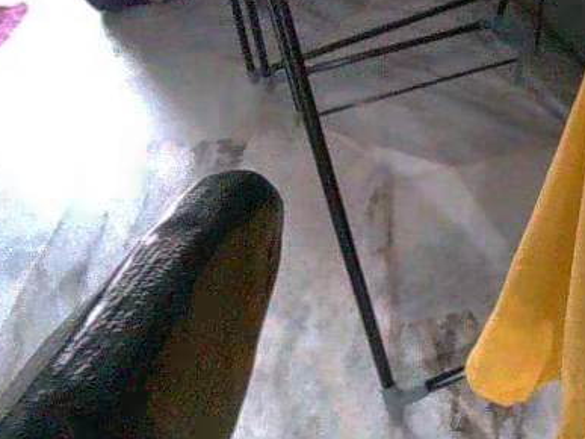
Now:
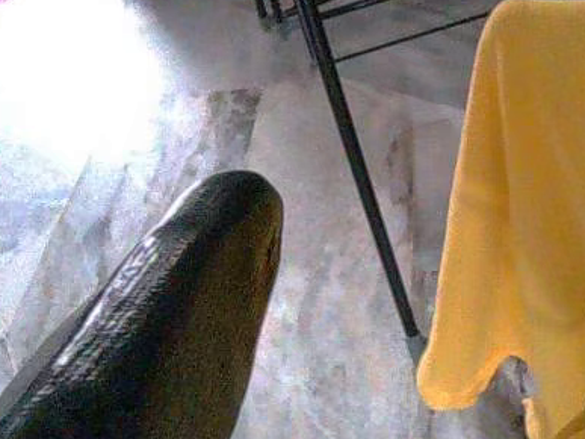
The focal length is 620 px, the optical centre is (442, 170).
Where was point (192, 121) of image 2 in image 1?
[176, 170]
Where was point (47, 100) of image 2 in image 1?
[31, 146]
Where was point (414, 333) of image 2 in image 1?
[390, 385]
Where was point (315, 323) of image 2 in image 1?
[291, 374]
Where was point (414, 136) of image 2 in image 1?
[395, 189]
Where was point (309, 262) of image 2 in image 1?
[287, 312]
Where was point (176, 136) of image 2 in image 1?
[159, 185]
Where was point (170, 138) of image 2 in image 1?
[153, 186]
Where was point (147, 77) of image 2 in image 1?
[133, 126]
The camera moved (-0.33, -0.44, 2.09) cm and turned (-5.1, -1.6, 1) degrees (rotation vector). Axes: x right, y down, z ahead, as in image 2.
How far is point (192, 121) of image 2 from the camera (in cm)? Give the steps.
Same point in image 1: (176, 170)
Lens distortion: small
Without the rotation = (176, 170) rotated by (5.1, 1.6, -1) degrees = (195, 119)
Shift in x = 195 - 192 = 3 px, too small to triangulate
Depth by eye ≈ 108.7 cm
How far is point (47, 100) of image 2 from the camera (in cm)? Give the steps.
Same point in image 1: (31, 146)
Lens distortion: small
Without the rotation = (31, 146) rotated by (5.1, 1.6, -1) degrees = (52, 98)
Shift in x = 52 - 47 = 5 px, too small to triangulate
Depth by eye ≈ 114.8 cm
